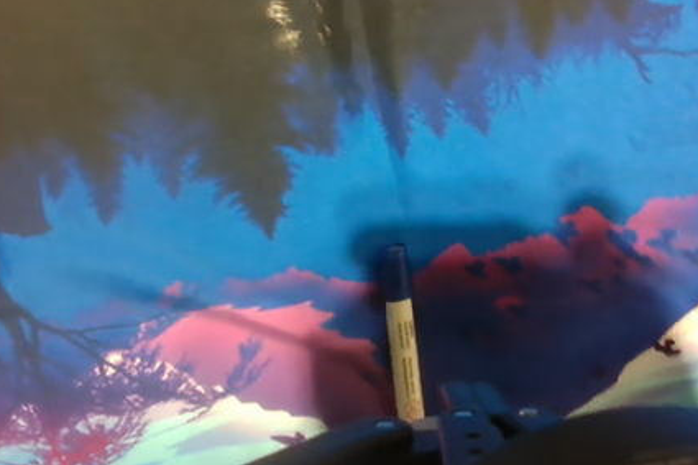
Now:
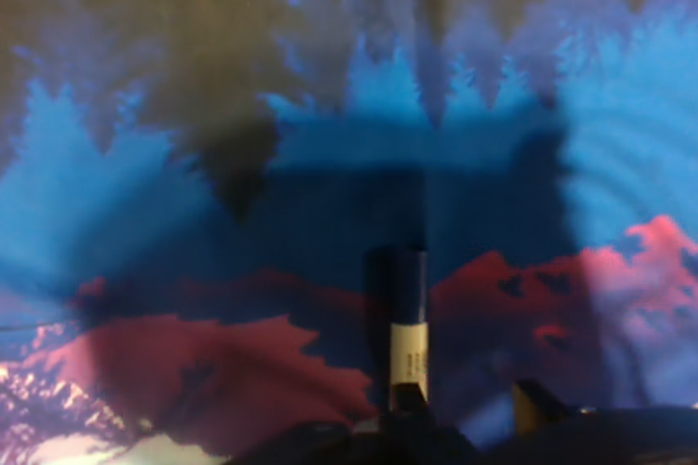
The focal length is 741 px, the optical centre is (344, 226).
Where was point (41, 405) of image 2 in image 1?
[146, 379]
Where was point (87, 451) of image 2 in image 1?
[180, 411]
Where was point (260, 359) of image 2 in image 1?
[294, 335]
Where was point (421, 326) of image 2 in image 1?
[406, 301]
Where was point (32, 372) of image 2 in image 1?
[138, 356]
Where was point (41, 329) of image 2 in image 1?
[143, 324]
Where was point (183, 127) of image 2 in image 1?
[225, 175]
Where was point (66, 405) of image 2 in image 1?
[163, 378]
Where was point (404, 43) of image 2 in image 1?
[372, 100]
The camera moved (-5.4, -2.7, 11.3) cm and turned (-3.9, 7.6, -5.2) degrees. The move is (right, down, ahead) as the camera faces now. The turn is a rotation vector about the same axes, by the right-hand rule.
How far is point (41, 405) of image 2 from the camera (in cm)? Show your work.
In image 1: (146, 379)
Lens distortion: small
Corrected for the turn = (146, 379) rotated by (3.9, -7.6, 5.2) degrees = (28, 309)
Parallax in y = 309 - 405 = -96 px
Pixels from centre = 309 - 226 = 83 px
Depth = (focal length · move down - pixels from centre · move ahead) / parallax = (741 · (-2.7) - 83 · 11.3) / (-96) = (-2000.7 - 937.9) / (-96) = -2938.6 / (-96) = 30.6 cm
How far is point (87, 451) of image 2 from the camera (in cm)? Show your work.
In image 1: (180, 411)
Lens distortion: small
Corrected for the turn = (180, 411) rotated by (3.9, -7.6, 5.2) degrees = (62, 344)
Parallax in y = 344 - 451 = -107 px
Pixels from centre = 344 - 226 = 118 px
Depth = (focal length · move down - pixels from centre · move ahead) / parallax = (741 · (-2.7) - 118 · 11.3) / (-107) = (-2000.7 - 1333.4) / (-107) = -3334.1 / (-107) = 31.2 cm
